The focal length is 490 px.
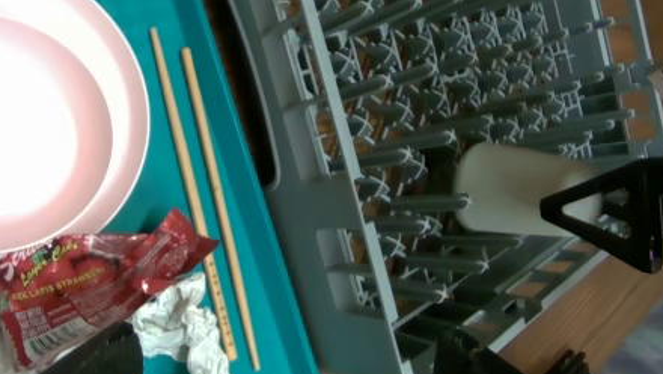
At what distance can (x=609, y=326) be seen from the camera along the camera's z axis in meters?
0.708

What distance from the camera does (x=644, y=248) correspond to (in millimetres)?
303

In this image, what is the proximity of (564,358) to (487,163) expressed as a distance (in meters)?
0.363

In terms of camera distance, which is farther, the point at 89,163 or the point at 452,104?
the point at 452,104

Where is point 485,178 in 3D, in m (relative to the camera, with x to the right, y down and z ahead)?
(0.121, -0.007, 0.400)

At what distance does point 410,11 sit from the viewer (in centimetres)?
45.4

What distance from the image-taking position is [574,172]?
14.85 inches

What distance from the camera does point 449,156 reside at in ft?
1.514

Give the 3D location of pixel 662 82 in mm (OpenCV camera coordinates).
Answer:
(203, -65, 316)

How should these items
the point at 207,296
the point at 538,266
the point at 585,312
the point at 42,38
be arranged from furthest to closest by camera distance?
the point at 585,312
the point at 538,266
the point at 207,296
the point at 42,38

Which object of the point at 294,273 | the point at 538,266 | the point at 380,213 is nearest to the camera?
the point at 294,273

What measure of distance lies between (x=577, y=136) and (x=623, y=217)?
10.19 inches

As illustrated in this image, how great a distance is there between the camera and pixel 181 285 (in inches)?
10.99

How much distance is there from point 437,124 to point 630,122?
11.88 inches

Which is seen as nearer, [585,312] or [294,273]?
[294,273]

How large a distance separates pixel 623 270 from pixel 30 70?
0.783 meters

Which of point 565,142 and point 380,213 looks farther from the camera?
point 565,142

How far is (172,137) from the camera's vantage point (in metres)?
0.332

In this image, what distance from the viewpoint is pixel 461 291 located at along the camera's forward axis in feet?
1.556

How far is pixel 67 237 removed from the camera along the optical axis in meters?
0.258

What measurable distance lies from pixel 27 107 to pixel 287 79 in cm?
16.1

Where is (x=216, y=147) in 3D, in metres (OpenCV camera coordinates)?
(-0.085, -0.029, 0.354)
